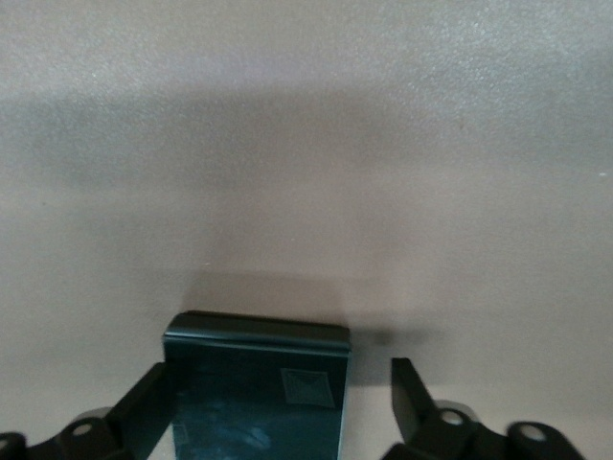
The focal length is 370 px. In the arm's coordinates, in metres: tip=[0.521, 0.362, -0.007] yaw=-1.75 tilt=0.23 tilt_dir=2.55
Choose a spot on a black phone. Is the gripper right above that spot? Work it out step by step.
Black phone: at (255, 383)
Where the gripper would land: (284, 366)
Offset right in the image ≈ -0.007 m
Offset up in the image ≈ 0.011 m, ignoring height (the point only appears below the landing spot because of the viewpoint)
Image right, in the arm's axes = (cos(yaw), sin(yaw)) = (cos(-1.75), sin(-1.75)) = (-0.178, -0.984)
Image up, in the arm's axes = (-sin(yaw), cos(yaw)) = (0.984, -0.178)
Move = offset right · image right + offset up · image up = -0.007 · (-0.178, -0.984) + 0.011 · (0.984, -0.178) = (0.012, 0.005) m
Goal = tip + move = (0.521, 0.362) + (0.012, 0.005) = (0.533, 0.367) m
Distance to move = √(0.012² + 0.005²) = 0.013 m
Lined up (within 0.02 m)? 0.013 < 0.02, so yes
